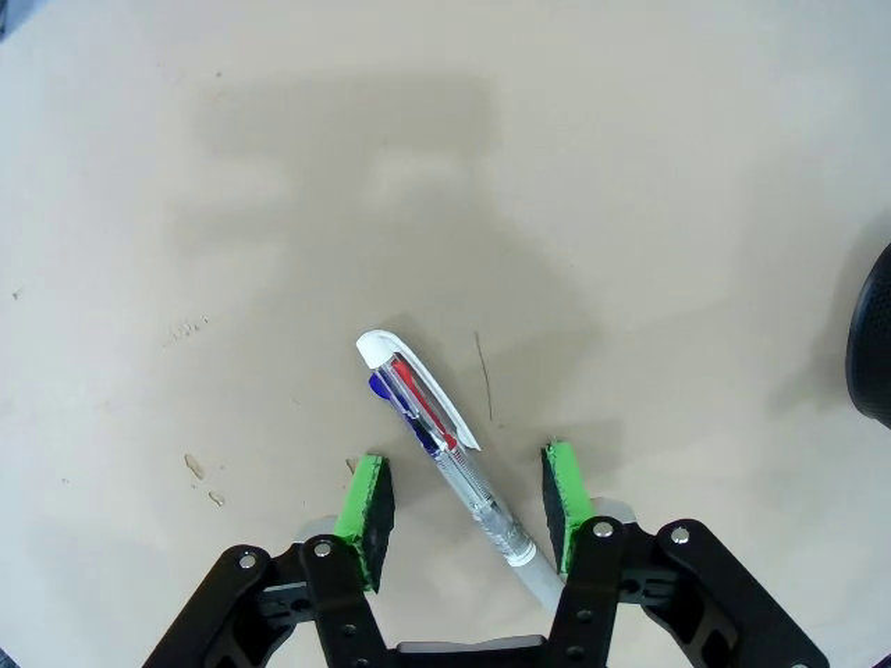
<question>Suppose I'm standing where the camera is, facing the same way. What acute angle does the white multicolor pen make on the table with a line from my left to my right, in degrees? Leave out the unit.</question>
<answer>58</answer>
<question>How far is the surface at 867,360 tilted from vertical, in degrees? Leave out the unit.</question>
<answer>11</answer>
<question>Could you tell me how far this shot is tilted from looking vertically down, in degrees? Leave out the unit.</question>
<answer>18</answer>
